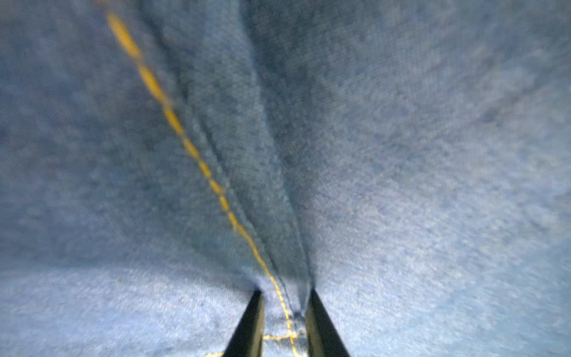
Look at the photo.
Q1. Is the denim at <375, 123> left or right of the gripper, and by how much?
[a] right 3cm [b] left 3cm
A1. a

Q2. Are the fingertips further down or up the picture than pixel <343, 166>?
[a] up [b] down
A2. b

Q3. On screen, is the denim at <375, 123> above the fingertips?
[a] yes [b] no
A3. a

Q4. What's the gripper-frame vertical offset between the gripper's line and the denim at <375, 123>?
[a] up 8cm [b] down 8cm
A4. a

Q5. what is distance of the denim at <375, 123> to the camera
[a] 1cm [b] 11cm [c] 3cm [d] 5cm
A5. d

